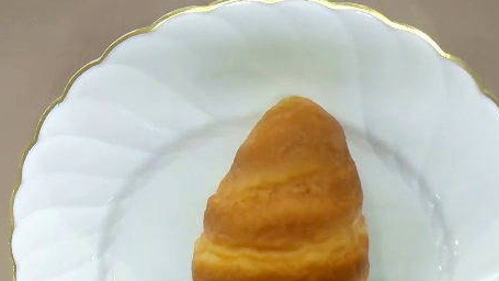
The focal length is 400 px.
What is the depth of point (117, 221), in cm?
14.3
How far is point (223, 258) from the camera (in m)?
0.109
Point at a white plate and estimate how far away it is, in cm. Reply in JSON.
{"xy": [105, 147], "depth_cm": 13.1}
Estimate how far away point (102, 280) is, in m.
0.151
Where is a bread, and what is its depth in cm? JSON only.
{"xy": [280, 246], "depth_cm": 10.5}
